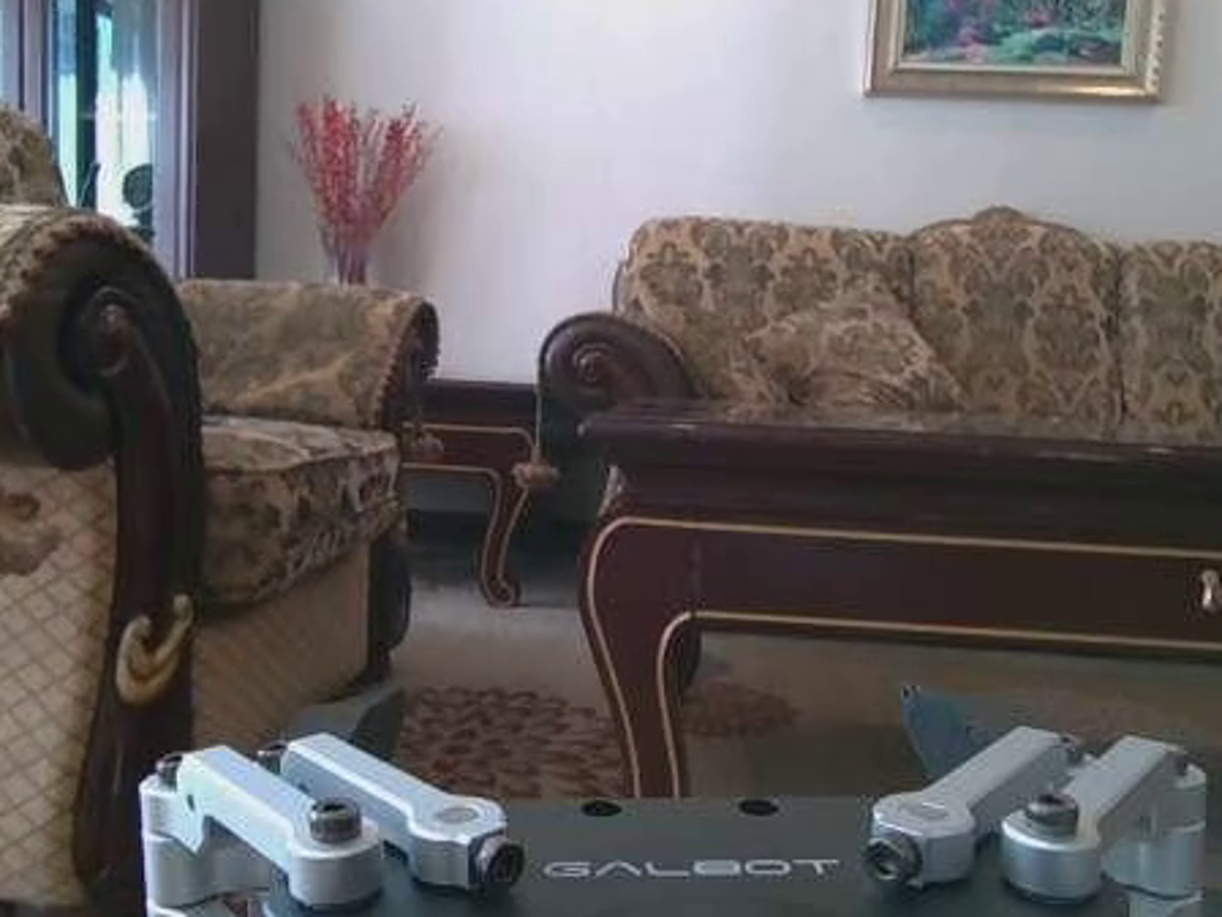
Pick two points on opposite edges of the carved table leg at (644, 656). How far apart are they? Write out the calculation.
Real size ≈ 10.5 cm
Edge pixels: (596, 661), (696, 652)
Size in pixels = sqrt((696 - 596)^2 + (661 - 652)^2) = 100 px
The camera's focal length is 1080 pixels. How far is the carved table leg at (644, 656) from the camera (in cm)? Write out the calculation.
Depth = focal length * real size / size in pixels = 1080 * 10.5 / 100 = 113.4 cm
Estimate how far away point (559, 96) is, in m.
3.173
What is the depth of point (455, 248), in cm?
323.9
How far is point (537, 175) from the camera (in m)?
3.199
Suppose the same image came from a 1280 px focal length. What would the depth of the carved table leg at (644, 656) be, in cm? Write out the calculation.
Depth = focal length * real size / size in pixels = 1280 * 10.5 / 100 = 134.4 cm
